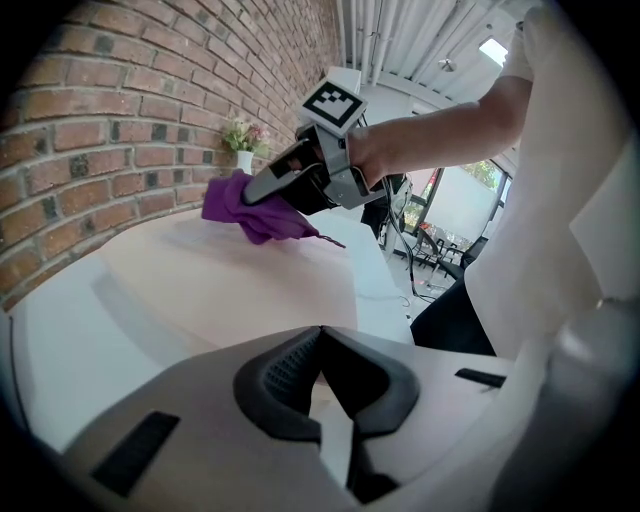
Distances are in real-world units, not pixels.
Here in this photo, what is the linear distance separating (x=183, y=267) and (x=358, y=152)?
12.48 inches

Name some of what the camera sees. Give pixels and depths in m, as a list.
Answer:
- board [231, 291]: 0.201 m
- cloth [251, 209]: 0.180 m

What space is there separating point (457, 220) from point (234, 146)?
381.6cm

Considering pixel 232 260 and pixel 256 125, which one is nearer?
pixel 232 260

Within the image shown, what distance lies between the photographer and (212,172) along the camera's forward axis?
432 millimetres

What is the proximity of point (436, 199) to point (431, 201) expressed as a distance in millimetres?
114

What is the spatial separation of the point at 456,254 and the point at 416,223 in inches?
40.27

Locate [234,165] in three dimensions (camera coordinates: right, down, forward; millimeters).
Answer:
(-358, -371, 524)

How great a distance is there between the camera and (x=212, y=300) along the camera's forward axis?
0.577 feet

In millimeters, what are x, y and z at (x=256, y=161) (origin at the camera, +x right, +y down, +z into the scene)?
(-328, -478, 667)

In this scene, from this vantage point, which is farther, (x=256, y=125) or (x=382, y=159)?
(x=256, y=125)

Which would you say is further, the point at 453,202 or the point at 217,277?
the point at 453,202

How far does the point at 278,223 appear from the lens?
196mm

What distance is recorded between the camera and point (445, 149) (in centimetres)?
13.8

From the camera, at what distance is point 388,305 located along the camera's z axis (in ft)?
0.885

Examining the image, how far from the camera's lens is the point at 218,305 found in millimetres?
173

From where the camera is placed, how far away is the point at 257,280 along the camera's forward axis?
0.771 ft

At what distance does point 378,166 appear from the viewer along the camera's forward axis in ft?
0.563
